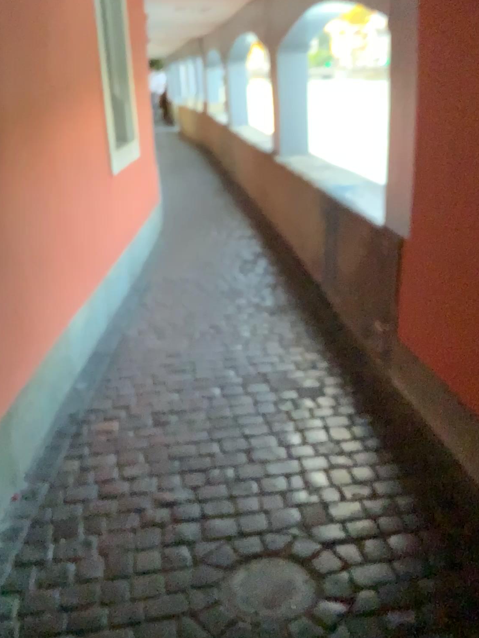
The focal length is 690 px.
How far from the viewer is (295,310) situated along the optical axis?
3.85 m

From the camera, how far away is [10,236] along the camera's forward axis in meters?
2.36

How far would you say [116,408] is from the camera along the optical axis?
114 inches

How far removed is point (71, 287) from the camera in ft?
10.3

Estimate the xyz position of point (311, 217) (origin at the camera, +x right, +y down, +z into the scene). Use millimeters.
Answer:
(466, -660, 4435)

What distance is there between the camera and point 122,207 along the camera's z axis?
414 cm

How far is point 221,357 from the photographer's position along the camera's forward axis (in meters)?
3.31

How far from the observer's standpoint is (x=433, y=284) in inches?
101

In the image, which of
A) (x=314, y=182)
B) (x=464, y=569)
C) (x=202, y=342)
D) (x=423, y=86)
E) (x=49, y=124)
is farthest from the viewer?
(x=314, y=182)

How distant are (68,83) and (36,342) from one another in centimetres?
126

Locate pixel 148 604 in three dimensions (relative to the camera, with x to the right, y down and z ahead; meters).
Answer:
(-0.24, 0.75, 1.84)

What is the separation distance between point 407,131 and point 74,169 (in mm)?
1518

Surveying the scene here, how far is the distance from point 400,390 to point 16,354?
4.95ft

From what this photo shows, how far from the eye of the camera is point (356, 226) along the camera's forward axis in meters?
3.48

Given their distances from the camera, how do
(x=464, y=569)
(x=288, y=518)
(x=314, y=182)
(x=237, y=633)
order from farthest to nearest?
1. (x=314, y=182)
2. (x=288, y=518)
3. (x=464, y=569)
4. (x=237, y=633)

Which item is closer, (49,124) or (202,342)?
(49,124)

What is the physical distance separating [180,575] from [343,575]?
452 mm

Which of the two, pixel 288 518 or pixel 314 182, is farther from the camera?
pixel 314 182

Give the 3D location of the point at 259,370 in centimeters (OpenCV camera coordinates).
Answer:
(10, 24, 316)

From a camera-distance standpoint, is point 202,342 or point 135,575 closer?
point 135,575

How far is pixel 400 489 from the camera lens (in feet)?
7.38

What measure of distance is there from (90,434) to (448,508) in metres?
1.37

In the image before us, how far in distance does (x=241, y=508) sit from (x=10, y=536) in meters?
0.71
